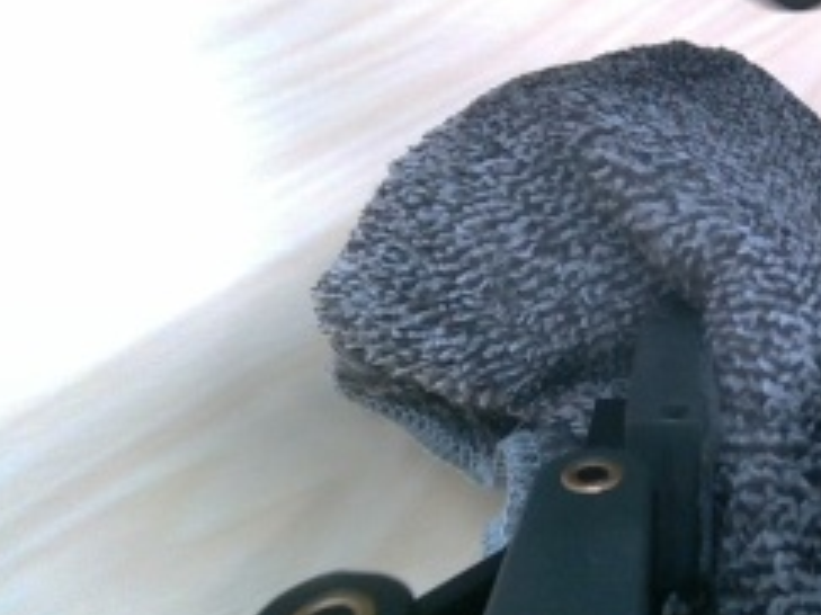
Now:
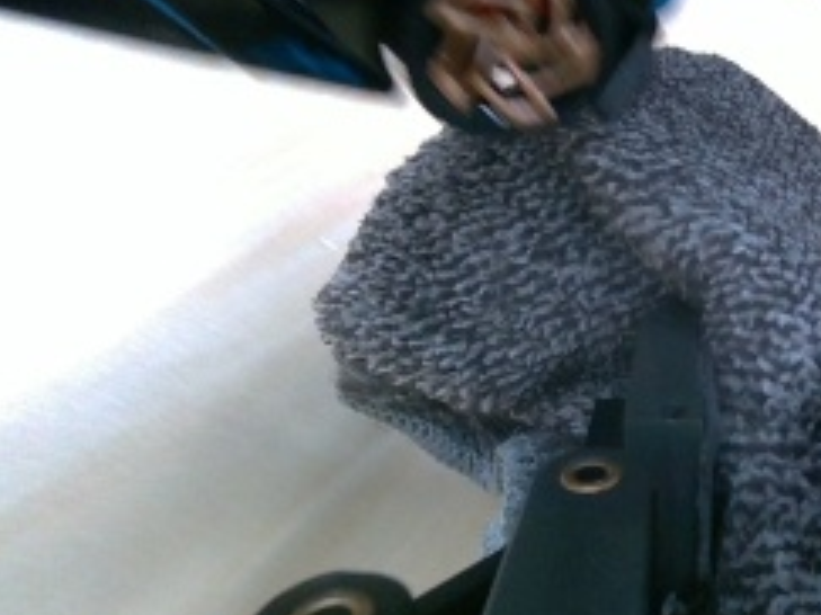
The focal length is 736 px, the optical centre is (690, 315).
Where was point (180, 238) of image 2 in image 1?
[366, 160]
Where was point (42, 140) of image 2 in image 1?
[245, 71]
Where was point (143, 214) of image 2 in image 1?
[334, 138]
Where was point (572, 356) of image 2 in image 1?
moved
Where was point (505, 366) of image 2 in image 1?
moved
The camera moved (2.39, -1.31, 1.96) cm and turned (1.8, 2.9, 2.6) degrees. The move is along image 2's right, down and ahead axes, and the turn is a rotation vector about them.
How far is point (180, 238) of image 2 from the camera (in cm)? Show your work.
Same point in image 1: (366, 160)
Lens distortion: small
Corrected for the turn = (366, 160) rotated by (-1.8, -2.9, -2.6) degrees = (316, 196)
Shift in x = 316 - 180 = 136 px
Pixels from centre = 316 - 690 = -374 px
Depth = (focal length · move right - pixels from centre · move ahead) / shift = (736 · 2.39 - (-374) · 1.96) / 136 = (1759.04 - (-733.04)) / 136 = 2492.08 / 136 = 18.3 cm
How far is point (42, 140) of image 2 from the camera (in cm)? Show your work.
Same point in image 1: (245, 71)
Lens distortion: small
Corrected for the turn = (245, 71) rotated by (-1.8, -2.9, -2.6) degrees = (187, 110)
Shift in x = 187 - 42 = 145 px
Pixels from centre = 187 - 690 = -503 px
Depth = (focal length · move right - pixels from centre · move ahead) / shift = (736 · 2.39 - (-503) · 1.96) / 145 = (1759.04 - (-985.88)) / 145 = 2744.92 / 145 = 18.9 cm
